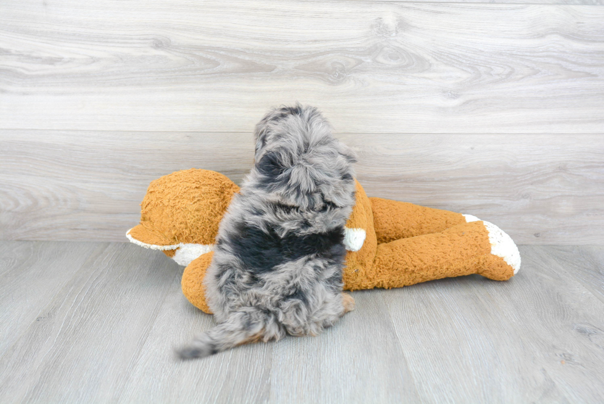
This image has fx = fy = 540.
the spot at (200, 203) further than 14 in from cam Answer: yes
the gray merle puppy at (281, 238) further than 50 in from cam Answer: no
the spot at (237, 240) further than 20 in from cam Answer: yes
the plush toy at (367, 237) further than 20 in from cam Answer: yes
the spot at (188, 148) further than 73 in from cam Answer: no
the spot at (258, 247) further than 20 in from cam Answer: yes
